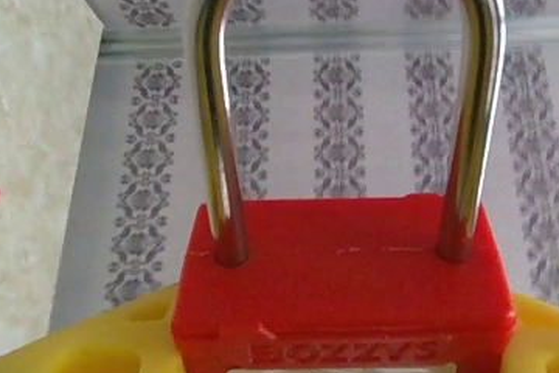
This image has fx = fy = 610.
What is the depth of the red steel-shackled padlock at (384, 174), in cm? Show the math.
Physical span ≈ 3.0 cm
Opposite edges: (209, 176), (482, 174)
Span in the image = √((482 - 209)² + (176 - 174)²) = 273 px
Distance = focal length · physical span / span in the image = 610 · 3.0 / 273 = 6.7 cm
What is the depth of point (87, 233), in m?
0.796
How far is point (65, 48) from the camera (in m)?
0.760
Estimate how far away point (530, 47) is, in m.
0.903
